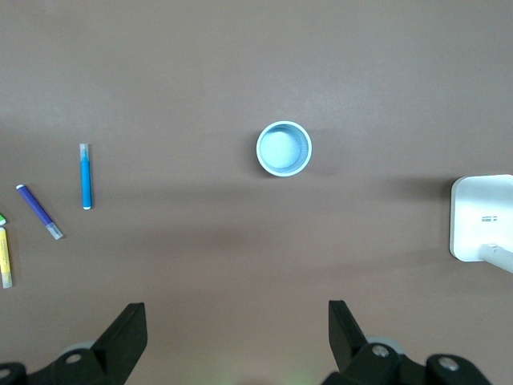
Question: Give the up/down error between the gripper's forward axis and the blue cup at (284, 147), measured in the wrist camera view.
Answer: A correction of 9.6 cm up.

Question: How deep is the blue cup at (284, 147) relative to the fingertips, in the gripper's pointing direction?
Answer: 43.4 cm from the fingertips.

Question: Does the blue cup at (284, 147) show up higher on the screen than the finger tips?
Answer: Yes.

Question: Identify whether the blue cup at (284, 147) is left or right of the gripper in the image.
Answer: Right.

